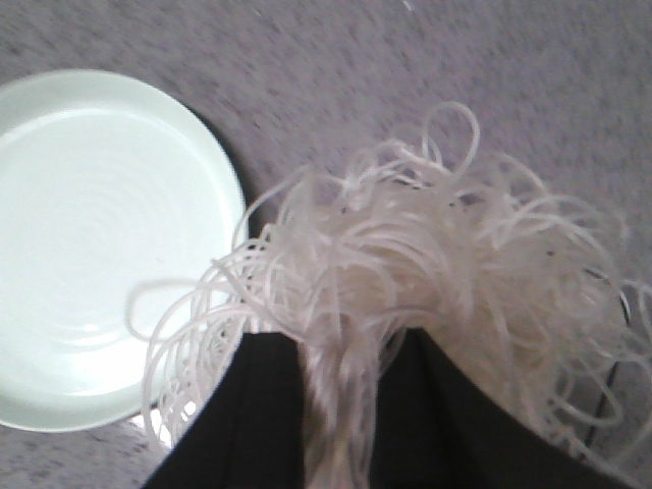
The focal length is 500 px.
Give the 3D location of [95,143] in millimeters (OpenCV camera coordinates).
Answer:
(-129, -51, 286)

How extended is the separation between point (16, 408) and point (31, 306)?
51 millimetres

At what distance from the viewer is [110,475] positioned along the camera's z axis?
0.25 meters

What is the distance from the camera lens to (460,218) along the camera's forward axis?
0.18m

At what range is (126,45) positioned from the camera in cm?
30.6

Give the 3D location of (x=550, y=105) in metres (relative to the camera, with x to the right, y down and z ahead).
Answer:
(0.132, -0.074, 0.293)

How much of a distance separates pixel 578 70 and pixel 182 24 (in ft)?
0.78

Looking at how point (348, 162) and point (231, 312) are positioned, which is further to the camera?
point (348, 162)

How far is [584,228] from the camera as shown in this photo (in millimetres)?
267

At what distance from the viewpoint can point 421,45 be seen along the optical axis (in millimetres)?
304

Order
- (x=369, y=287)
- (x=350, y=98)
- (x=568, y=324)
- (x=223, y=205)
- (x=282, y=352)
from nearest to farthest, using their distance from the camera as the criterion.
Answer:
(x=282, y=352)
(x=369, y=287)
(x=568, y=324)
(x=223, y=205)
(x=350, y=98)

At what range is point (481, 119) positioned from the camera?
11.48 inches

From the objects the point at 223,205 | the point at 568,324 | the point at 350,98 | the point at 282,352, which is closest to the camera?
the point at 282,352

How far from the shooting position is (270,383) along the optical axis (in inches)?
3.57

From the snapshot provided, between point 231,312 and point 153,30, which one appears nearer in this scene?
point 231,312

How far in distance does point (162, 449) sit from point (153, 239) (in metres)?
0.11

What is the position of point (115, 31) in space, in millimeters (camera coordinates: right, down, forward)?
(-127, -123, 309)

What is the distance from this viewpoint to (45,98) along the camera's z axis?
281 millimetres

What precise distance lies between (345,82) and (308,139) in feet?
0.14

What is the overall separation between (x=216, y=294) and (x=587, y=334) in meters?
0.18

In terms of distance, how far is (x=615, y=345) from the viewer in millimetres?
255

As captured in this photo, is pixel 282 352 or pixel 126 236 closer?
pixel 282 352
